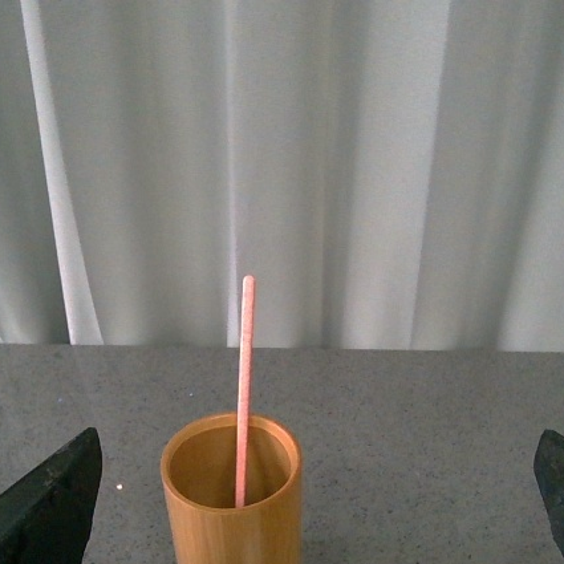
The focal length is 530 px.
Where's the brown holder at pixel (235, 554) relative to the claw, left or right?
left
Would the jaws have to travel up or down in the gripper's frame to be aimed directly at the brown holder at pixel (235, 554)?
down
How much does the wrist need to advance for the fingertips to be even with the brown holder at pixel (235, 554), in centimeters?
11.6 centimeters
